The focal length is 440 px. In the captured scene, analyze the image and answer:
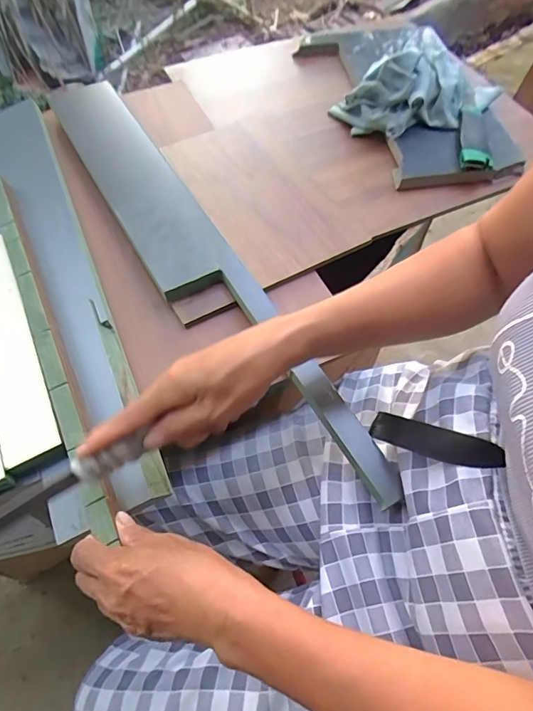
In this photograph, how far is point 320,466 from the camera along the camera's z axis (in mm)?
403

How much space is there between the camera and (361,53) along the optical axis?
2.427 feet

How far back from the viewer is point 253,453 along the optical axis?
0.441 m

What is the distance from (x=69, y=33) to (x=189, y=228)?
7.374ft

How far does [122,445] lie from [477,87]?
28.59 inches

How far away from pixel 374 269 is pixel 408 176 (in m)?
0.158

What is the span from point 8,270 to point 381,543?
439mm

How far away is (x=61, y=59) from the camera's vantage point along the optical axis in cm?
183.6

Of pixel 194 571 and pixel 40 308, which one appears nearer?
pixel 194 571

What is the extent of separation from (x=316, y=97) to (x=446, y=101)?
0.653 feet

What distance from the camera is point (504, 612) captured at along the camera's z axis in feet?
0.836

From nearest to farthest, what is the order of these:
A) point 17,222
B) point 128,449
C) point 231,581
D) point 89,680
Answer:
point 231,581, point 128,449, point 89,680, point 17,222

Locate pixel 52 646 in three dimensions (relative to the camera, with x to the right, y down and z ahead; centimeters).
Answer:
(-38.9, 53.0, 78.3)

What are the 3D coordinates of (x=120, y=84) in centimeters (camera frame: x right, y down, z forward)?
(-65.0, -120.6, 204.2)

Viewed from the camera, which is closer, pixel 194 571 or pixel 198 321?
pixel 194 571

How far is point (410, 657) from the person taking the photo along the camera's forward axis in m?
0.232

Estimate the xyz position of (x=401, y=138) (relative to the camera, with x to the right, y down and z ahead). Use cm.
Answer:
(18.6, -29.6, 61.7)

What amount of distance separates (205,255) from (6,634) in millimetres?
801

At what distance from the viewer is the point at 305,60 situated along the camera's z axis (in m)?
0.764

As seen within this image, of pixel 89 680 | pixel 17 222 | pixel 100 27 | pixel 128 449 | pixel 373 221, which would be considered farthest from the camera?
pixel 100 27

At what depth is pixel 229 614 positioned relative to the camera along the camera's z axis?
0.249 m

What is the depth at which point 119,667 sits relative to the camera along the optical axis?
400 millimetres

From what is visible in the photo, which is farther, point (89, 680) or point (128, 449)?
point (89, 680)
